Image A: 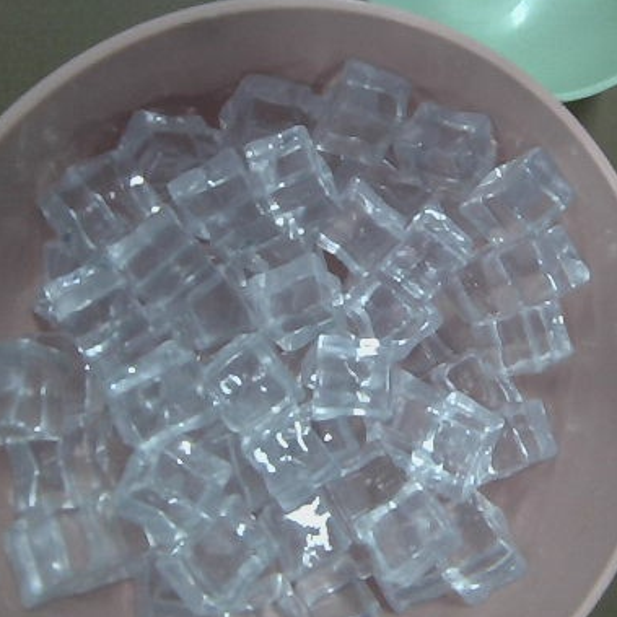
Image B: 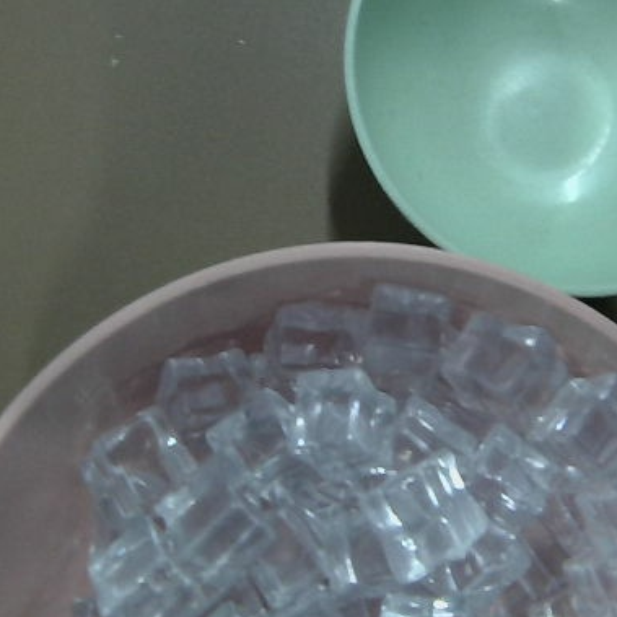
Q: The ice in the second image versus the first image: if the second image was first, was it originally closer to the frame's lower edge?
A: Yes.
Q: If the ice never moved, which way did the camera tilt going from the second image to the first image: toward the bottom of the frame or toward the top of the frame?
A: Toward the bottom of the frame.
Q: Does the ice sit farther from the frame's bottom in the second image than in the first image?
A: No.
